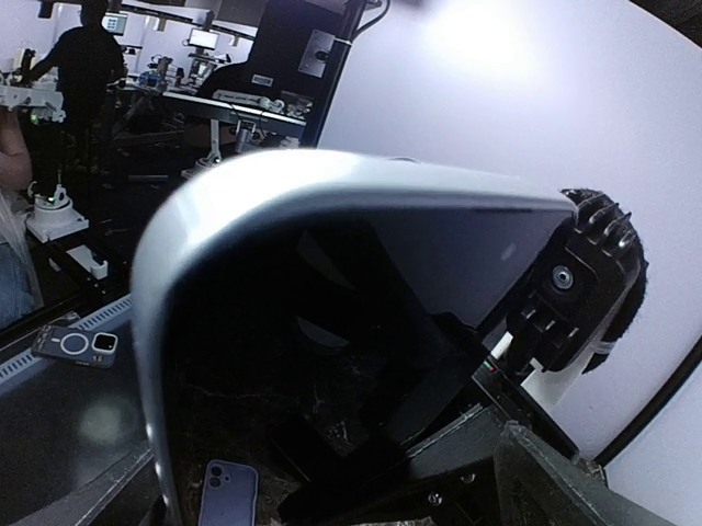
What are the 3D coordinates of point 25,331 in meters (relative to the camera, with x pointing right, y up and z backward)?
(-0.601, -0.129, -0.534)

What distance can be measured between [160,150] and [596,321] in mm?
4327

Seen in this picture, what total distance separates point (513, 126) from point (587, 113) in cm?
15.0

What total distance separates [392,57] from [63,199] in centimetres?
84.4

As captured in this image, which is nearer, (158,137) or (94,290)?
(94,290)

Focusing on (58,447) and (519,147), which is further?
(519,147)

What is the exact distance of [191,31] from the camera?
3.197 meters

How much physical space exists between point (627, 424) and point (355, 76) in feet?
3.454

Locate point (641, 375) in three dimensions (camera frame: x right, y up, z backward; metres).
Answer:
(0.705, -0.261, -0.661)

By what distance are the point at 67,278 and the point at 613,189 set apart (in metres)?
1.161

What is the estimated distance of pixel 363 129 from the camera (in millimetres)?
722

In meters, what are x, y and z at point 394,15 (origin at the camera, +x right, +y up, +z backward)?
(0.104, 0.483, -0.618)

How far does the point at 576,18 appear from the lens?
49.8 centimetres

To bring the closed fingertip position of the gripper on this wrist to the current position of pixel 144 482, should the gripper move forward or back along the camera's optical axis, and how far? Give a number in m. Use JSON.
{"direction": "back", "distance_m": 0.020}

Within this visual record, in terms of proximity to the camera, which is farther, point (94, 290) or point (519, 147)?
point (94, 290)

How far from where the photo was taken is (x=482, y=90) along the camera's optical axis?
0.614 m

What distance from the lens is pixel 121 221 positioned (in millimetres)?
2279

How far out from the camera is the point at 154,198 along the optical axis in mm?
2732

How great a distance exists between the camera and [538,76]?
22.29 inches

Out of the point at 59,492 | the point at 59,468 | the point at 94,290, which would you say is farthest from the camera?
the point at 94,290

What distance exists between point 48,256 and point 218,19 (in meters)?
3.955

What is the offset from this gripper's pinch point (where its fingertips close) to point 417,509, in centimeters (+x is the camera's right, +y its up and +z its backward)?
(3.1, -5.0, -3.8)

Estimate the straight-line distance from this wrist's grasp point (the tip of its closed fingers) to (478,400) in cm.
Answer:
5.9

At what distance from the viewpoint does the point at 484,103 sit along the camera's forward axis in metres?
0.622

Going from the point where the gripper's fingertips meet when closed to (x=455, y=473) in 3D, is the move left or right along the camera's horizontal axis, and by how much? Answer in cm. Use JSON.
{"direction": "right", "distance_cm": 3.7}

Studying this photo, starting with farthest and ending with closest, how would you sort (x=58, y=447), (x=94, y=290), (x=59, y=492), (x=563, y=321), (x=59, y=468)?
(x=94, y=290) → (x=58, y=447) → (x=59, y=468) → (x=59, y=492) → (x=563, y=321)

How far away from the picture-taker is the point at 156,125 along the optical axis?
352.9 centimetres
